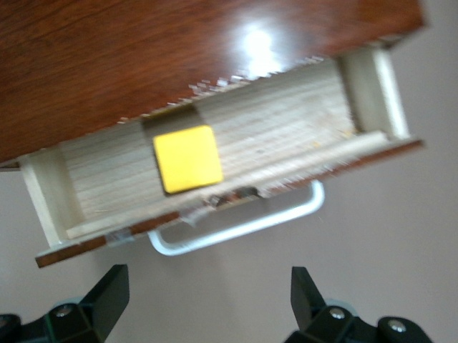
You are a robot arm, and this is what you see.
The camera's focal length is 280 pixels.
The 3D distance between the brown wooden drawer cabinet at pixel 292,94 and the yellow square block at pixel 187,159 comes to 0.131 m.
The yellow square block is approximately 0.050 m in width.
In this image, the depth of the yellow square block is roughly 0.235 m.
